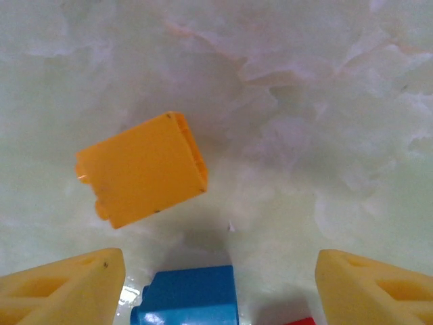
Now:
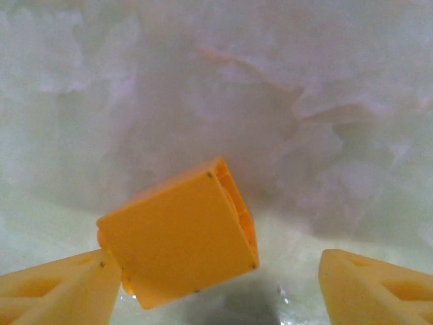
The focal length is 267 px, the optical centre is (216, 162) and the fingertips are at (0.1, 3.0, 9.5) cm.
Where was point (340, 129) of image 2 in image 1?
[275, 91]
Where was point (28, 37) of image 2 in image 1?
[21, 9]
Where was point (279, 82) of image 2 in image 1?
[227, 53]
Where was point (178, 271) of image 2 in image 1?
[141, 192]
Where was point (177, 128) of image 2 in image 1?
[145, 89]
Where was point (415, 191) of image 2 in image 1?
[334, 141]
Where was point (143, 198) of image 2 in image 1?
[114, 136]
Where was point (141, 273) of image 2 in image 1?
[112, 198]
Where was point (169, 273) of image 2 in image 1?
[134, 194]
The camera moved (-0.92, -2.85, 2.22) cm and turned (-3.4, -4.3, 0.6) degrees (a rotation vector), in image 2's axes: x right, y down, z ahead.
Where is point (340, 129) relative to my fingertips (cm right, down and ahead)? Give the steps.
Match in image 1: (275, 91)
Lens distortion: small
With the camera's turn undone = (275, 91) rotated by (3.4, 4.3, -0.6) degrees = (297, 71)
Shift in y = 71 - 129 = -58 px
Pixels from centre = 71 - 162 = -91 px
Depth = (focal length * move down - pixels from centre * move ahead) / shift = (267 * (-2.85) - (-91) * 2.22) / (-58) = (-760.95 - (-202.02)) / (-58) = -558.93 / (-58) = 9.6 cm
Right of the camera = (x - centre x) * depth / focal length = (340 - 216) * 9.6 / 267 = 4.5 cm
Down from the camera = (y - centre y) * depth / focal length = (129 - 162) * 9.6 / 267 = -1.2 cm
From the fingertips = (right, down, depth) - fingertips = (4.5, -1.2, 9.6) - (0.1, 3.0, 9.5) = (4.4, -4.2, 0.1) cm
If I closed now, would that point be between the fingertips? no
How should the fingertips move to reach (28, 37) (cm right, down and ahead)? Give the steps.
Match in image 1: (21, 9)
Lens distortion: small
With the camera's turn undone = (21, 9) rotated by (3.4, 4.3, -0.6) degrees = (42, -2)
Shift in y = -2 - 37 = -39 px
Pixels from centre = -2 - 162 = -164 px
Depth = (focal length * move down - pixels from centre * move ahead) / shift = (267 * (-2.85) - (-164) * 2.22) / (-39) = (-760.95 - (-364.08)) / (-39) = -396.87 / (-39) = 10.2 cm
Right of the camera = (x - centre x) * depth / focal length = (28 - 216) * 10.2 / 267 = -7.2 cm
Down from the camera = (y - centre y) * depth / focal length = (37 - 162) * 10.2 / 267 = -4.8 cm
From the fingertips = (right, down, depth) - fingertips = (-7.2, -4.8, 10.2) - (0.1, 3.0, 9.5) = (-7.3, -7.8, 0.7) cm
If I closed now, would that point be between the fingertips? no
